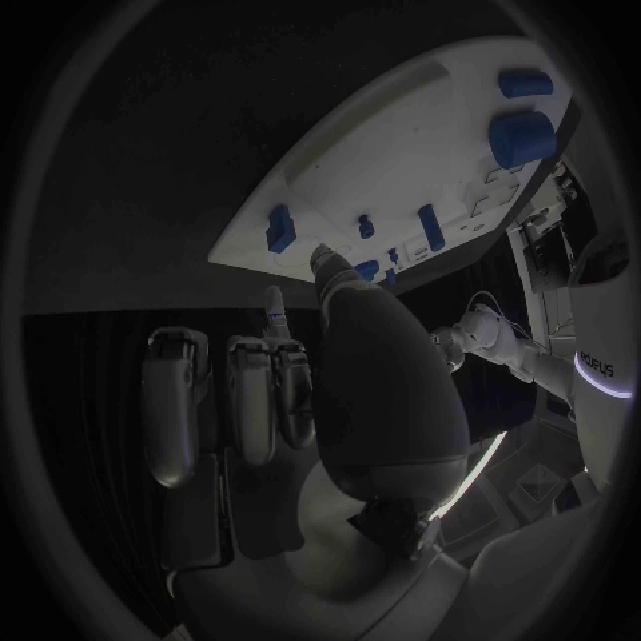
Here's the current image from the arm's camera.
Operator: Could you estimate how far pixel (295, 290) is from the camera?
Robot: 33.7 cm
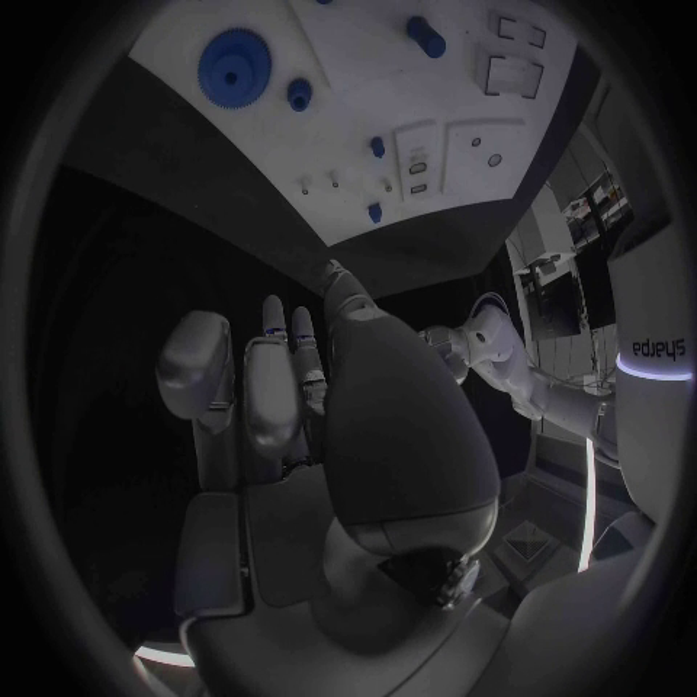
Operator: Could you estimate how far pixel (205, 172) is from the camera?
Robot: 16.3 cm
